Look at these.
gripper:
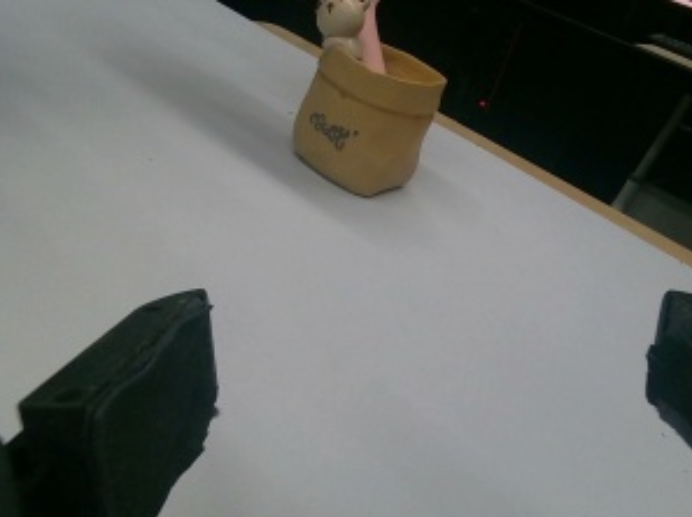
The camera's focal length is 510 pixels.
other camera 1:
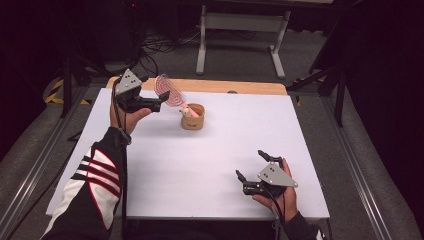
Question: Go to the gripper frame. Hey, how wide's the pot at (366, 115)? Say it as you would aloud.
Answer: Eight centimetres.

